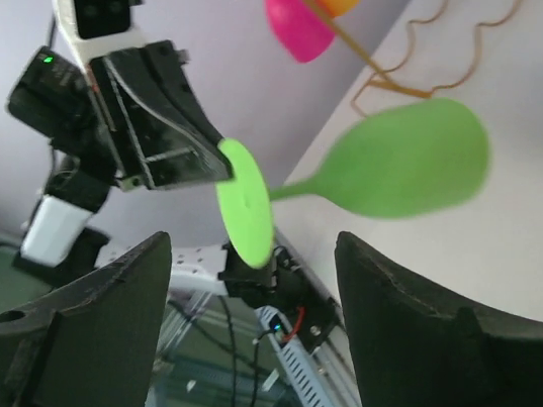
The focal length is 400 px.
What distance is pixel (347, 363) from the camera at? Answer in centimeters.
The range from the camera to pixel (347, 363) is 52.9 centimeters.
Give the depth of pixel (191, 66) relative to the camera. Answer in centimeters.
The distance from the camera to pixel (191, 66) is 74.7 centimeters.
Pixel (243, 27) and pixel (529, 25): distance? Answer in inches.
Going straight from pixel (243, 27) to pixel (529, 25) covers 18.4 inches.
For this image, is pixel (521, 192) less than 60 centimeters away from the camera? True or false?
true
